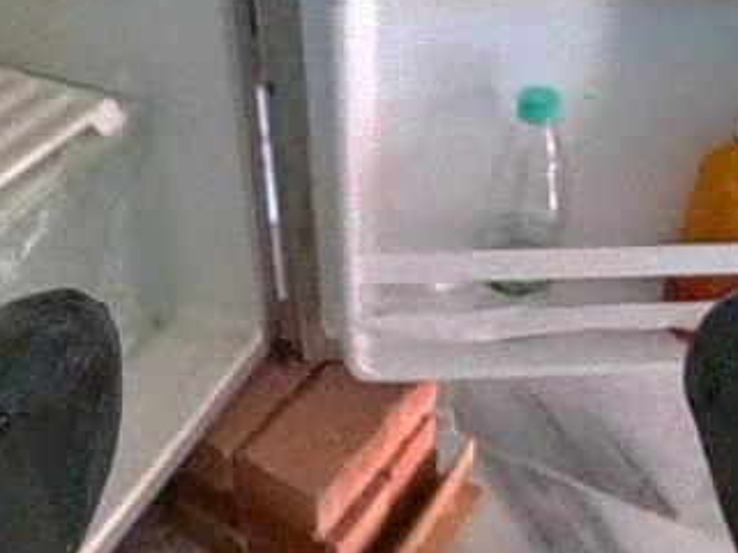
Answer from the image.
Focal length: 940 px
Query: Locate a green cap with one point.
Result: [538, 104]
